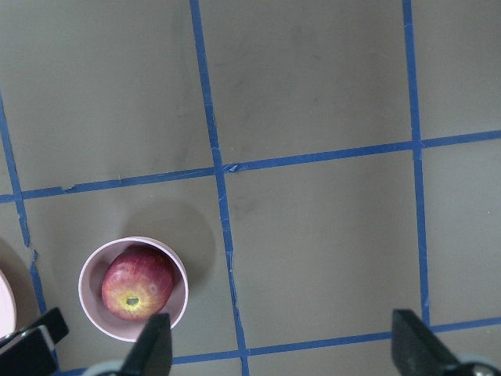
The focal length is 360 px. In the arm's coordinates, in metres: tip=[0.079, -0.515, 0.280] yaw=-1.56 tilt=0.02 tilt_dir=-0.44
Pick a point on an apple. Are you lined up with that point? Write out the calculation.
Apple: at (138, 282)
Where the gripper would land: (261, 218)
Gap right in the image ≈ -0.131 m
Gap up in the image ≈ -0.054 m
Image right, in the arm's axes = (cos(yaw), sin(yaw)) = (cos(-1.56), sin(-1.56)) = (0.011, -1.000)
Image up, in the arm's axes = (-sin(yaw), cos(yaw)) = (1.000, 0.011)
Move = gap right × image right + gap up × image up = -0.131 × (0.011, -1.000) + (-0.054) × (1.000, 0.011) = (-0.055, 0.130) m
Goal = tip + move = (0.079, -0.515) + (-0.055, 0.130) = (0.024, -0.385) m
Length of the move = √((-0.055)² + 0.130²) = 0.141 m
Lined up (within 0.02 m)? 0.141 ≥ 0.02, so no
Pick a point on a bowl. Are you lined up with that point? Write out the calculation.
Bowl: at (117, 328)
Where the gripper would land: (261, 218)
Gap right in the image ≈ -0.166 m
Gap up in the image ≈ -0.117 m
Image right, in the arm's axes = (cos(yaw), sin(yaw)) = (cos(-1.56), sin(-1.56)) = (0.011, -1.000)
Image up, in the arm's axes = (-sin(yaw), cos(yaw)) = (1.000, 0.011)
Move = gap right × image right + gap up × image up = -0.166 × (0.011, -1.000) + (-0.117) × (1.000, 0.011) = (-0.119, 0.165) m
Goal = tip + move = (0.079, -0.515) + (-0.119, 0.165) = (-0.040, -0.350) m
Length of the move = √((-0.119)² + 0.165²) = 0.203 m
Lined up (within 0.02 m)? 0.203 ≥ 0.02, so no
